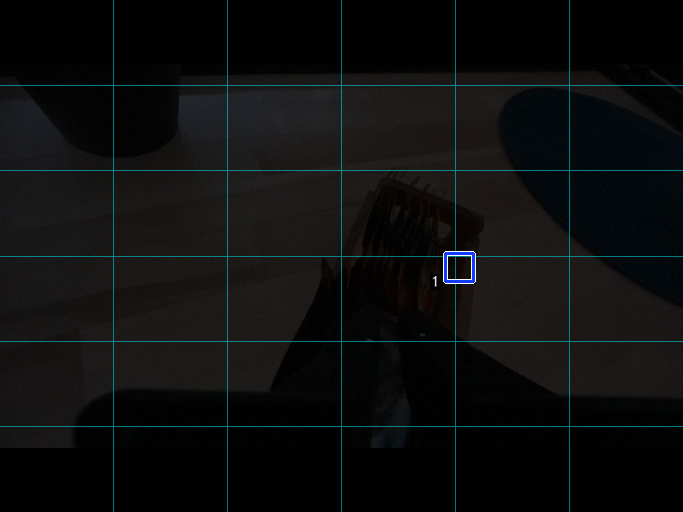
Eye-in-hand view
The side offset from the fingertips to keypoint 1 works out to 6.0 cm to the right.
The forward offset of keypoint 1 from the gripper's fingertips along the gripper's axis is 10.1 cm.
